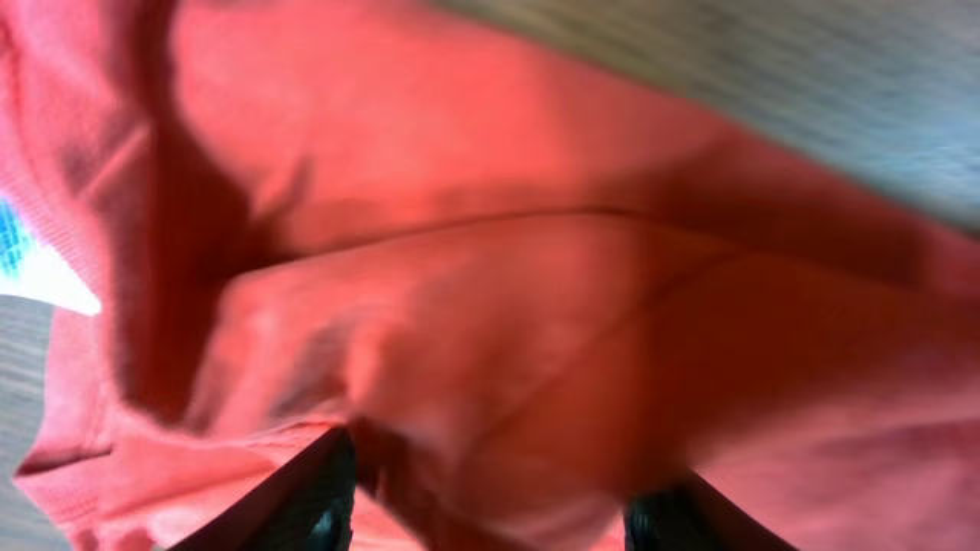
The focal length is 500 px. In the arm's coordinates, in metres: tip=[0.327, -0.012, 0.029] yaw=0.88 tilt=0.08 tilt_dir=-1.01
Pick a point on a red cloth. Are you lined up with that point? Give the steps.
Red cloth: pixel (414, 236)
Where the gripper would land: (486, 428)
Error right in the picture ≈ -0.016 m
Error up in the picture ≈ 0.031 m
Picture right, in the arm's axes = (cos(yaw), sin(yaw)) = (cos(0.88), sin(0.88)) = (0.637, 0.771)
Picture up, in the arm's axes = (-sin(yaw), cos(yaw)) = (-0.771, 0.637)
Move = error right × picture right + error up × picture up = -0.016 × (0.637, 0.771) + 0.031 × (-0.771, 0.637) = (-0.034, 0.007) m
Goal = tip + move = (0.327, -0.012) + (-0.034, 0.007) = (0.293, -0.005) m
Distance to move = √((-0.034)² + 0.007²) = 0.035 m
Lined up (within 0.02 m)? 0.035 ≥ 0.02, so no
